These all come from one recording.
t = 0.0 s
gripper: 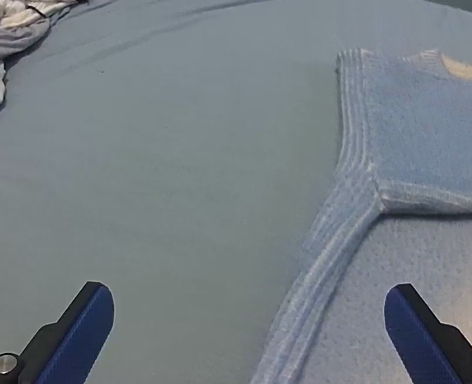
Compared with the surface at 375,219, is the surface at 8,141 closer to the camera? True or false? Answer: False.
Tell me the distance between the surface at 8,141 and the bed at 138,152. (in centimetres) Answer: Close to 22.5 centimeters.
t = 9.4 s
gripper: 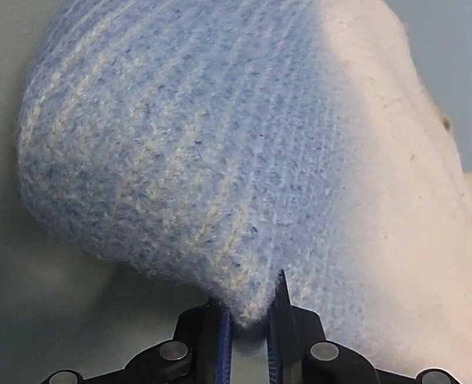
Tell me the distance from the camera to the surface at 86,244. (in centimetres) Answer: Roughly 10.8 centimeters.
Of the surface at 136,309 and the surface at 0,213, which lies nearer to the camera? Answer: The closer one is the surface at 0,213.
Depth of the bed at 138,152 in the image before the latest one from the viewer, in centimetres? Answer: 39.0 centimeters from the camera.
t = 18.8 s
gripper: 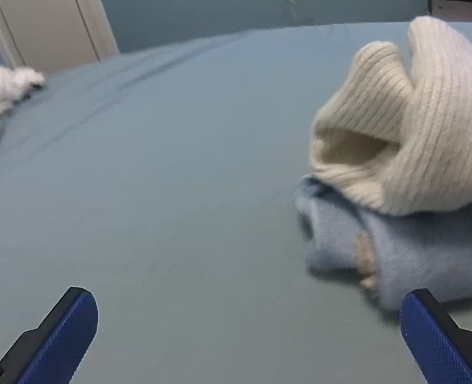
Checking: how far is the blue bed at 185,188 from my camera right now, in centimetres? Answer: 43.4 centimeters from the camera.
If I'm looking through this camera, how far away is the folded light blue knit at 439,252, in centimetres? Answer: It's about 25.8 centimeters away.
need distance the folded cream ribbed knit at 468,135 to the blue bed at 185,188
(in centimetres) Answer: Straight line: 31.7 centimeters.
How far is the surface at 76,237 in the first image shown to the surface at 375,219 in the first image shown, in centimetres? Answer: About 27.8 centimeters apart.
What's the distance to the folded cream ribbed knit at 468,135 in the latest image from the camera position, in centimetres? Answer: I'd say 20.3 centimeters.
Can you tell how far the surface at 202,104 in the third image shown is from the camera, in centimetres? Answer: It's roughly 57.7 centimeters from the lens.
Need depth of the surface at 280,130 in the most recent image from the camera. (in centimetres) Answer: Depth: 47.4 centimeters.
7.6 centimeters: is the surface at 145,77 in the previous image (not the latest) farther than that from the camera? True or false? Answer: True.
